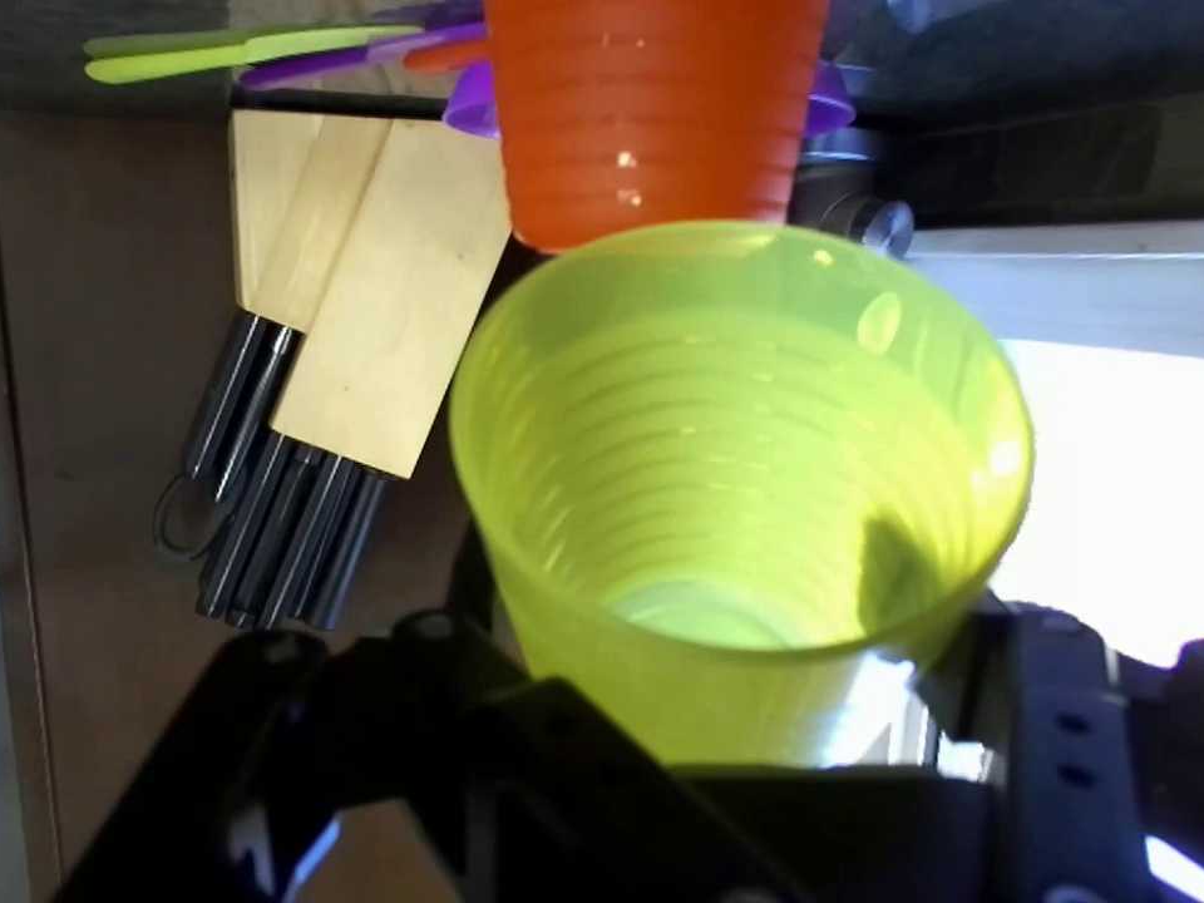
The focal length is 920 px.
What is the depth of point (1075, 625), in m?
0.119
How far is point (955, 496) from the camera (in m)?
0.141
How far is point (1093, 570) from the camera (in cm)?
65.8
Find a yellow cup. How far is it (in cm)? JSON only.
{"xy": [741, 430], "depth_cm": 17.6}
